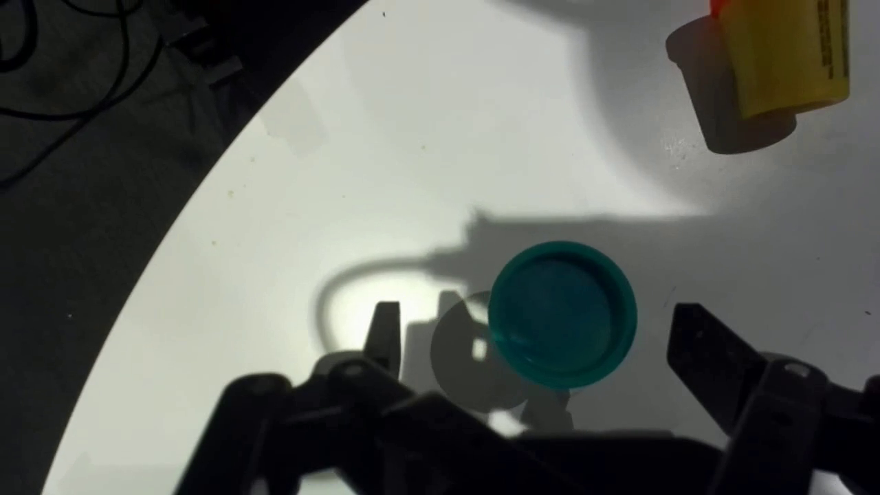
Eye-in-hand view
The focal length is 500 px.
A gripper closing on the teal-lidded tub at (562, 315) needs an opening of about 2.1 in.
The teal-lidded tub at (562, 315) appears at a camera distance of 7.1 in.
